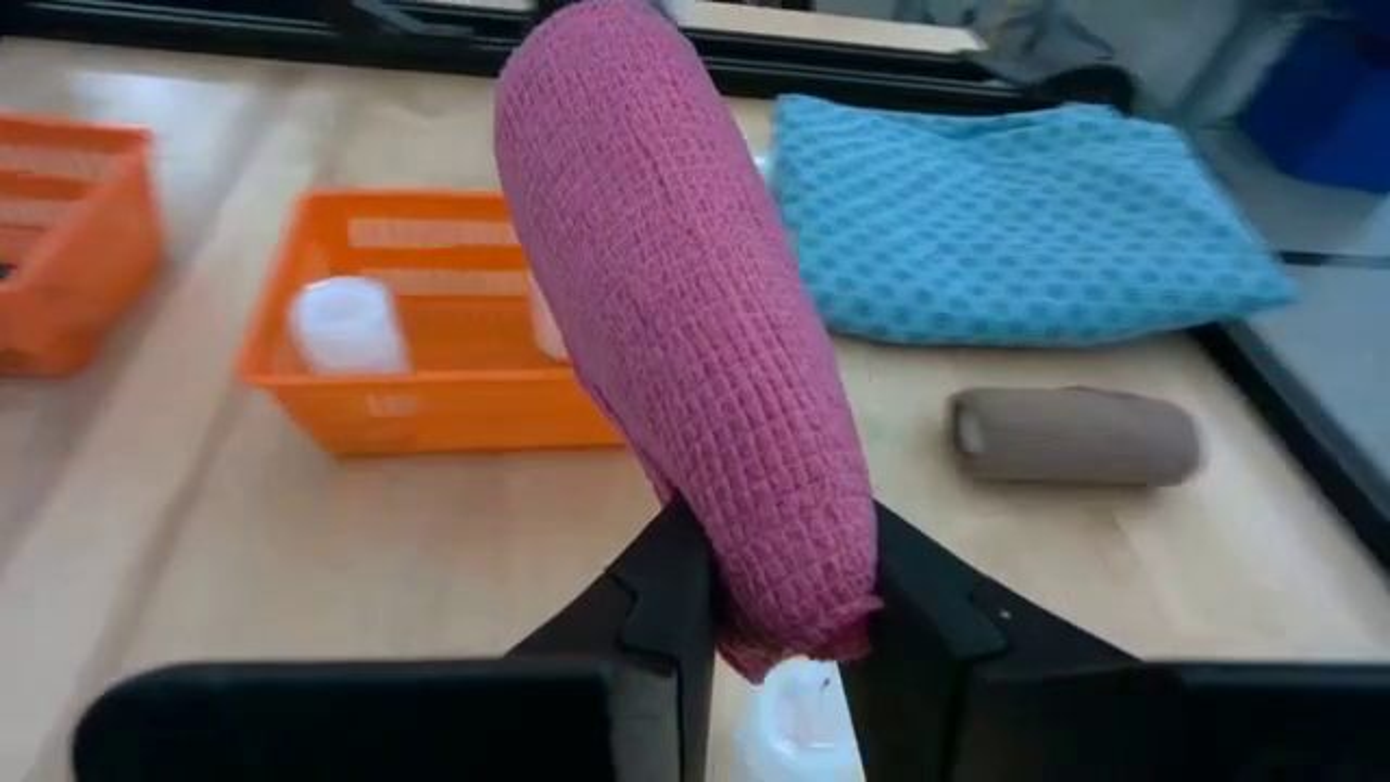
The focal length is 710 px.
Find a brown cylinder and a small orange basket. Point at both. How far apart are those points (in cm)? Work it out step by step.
Brown cylinder: pixel (1058, 435), depth ≈ 29.2 cm
Small orange basket: pixel (485, 398), depth ≈ 24.7 cm
Gap in the image plane ≈ 22.5 cm
Depth gap = 29.2 - 24.7 = 4.5 cm
Distance = √(gap in the image plane² + depth gap²) = √(22.5² + 4.5²) = 22.9 cm
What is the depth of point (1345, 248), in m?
2.196
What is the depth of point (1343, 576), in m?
0.296
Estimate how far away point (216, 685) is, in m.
0.035
